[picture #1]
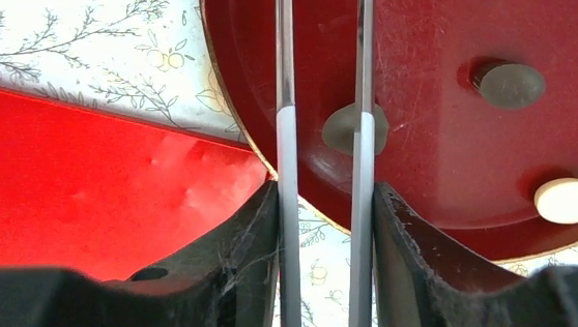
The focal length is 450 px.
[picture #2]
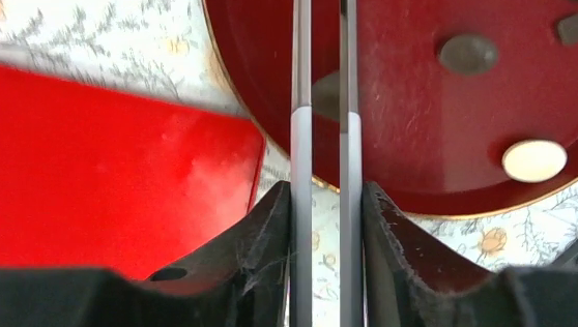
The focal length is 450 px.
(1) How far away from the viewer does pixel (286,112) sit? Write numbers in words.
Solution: two hundred eighty-eight millimetres
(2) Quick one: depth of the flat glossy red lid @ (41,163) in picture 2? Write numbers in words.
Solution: three hundred three millimetres
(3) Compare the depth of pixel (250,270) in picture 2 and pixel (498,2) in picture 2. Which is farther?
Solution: pixel (498,2) in picture 2
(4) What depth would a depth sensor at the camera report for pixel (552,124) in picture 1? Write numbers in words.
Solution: two hundred forty-nine millimetres
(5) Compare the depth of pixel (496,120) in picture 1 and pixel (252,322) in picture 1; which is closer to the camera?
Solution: pixel (252,322) in picture 1
